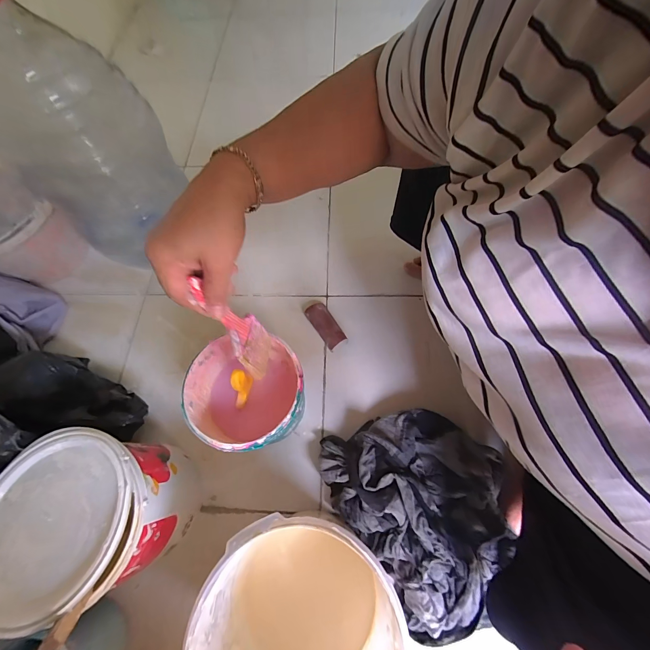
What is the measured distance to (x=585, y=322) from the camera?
18.9 centimetres

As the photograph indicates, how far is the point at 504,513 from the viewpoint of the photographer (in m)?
0.431

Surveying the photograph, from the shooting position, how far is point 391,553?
41.7 cm

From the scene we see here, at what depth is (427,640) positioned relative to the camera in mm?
381

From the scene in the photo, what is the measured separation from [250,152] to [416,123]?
0.456ft

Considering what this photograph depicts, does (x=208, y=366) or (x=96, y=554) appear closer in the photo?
(x=96, y=554)

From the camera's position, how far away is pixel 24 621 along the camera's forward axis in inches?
10.62

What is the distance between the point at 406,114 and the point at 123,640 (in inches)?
27.78

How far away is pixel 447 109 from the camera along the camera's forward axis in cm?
21.2

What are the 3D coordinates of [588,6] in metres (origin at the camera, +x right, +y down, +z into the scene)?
(0.122, -0.147, 0.139)

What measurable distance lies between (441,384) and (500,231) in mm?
373

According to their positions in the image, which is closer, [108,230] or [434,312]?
[434,312]

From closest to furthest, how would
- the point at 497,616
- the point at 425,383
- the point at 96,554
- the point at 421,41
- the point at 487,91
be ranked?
the point at 487,91 < the point at 421,41 < the point at 96,554 < the point at 497,616 < the point at 425,383

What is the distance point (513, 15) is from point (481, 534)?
1.706 feet

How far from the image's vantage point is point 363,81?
276mm

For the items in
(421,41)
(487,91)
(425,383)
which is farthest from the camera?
(425,383)

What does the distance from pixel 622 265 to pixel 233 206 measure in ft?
0.861

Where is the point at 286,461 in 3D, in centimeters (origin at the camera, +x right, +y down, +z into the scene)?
(-6.6, 23.2, 50.9)

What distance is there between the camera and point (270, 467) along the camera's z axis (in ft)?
1.662

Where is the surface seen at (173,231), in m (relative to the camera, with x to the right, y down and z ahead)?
(-0.120, -0.074, 0.237)

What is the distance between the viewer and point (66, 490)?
0.330 metres

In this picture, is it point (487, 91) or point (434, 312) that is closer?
point (487, 91)
